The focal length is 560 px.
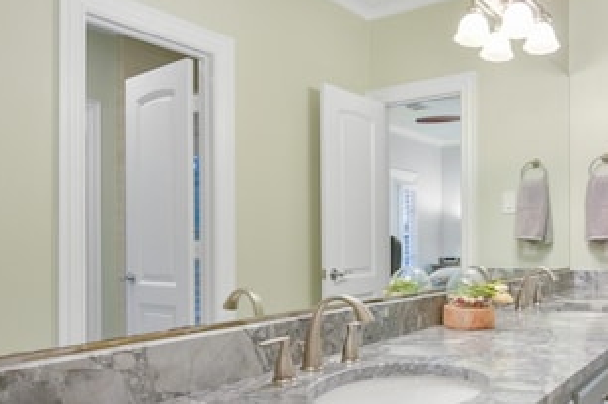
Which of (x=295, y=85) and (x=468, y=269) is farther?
(x=468, y=269)

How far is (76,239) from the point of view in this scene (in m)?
0.91

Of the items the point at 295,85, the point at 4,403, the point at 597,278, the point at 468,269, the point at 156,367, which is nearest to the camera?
the point at 4,403

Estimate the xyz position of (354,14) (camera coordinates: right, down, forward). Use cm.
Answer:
(14, -47, 147)

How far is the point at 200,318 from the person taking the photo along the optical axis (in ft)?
3.69

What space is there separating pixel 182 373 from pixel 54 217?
1.15 ft

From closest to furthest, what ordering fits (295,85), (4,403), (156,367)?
(4,403), (156,367), (295,85)

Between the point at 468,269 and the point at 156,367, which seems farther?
the point at 468,269

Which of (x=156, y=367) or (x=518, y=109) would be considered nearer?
(x=156, y=367)

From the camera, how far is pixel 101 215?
3.12 feet

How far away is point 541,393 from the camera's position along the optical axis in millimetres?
910

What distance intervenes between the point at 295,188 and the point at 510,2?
136 centimetres

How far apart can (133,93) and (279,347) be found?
524 mm

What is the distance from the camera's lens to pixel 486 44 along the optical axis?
199cm

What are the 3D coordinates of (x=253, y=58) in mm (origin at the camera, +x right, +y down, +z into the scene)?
(-89, -295, 1242)

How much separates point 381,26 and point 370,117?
0.25 m

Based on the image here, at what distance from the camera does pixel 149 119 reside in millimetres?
1037

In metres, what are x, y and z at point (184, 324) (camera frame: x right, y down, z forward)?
(-0.21, 0.23, 1.10)

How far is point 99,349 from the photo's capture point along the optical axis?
0.95m

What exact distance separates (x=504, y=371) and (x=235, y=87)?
0.81 m

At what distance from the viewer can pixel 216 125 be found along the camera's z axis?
1.18 meters

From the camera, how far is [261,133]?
1.26 meters

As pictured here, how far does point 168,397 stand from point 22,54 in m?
0.57
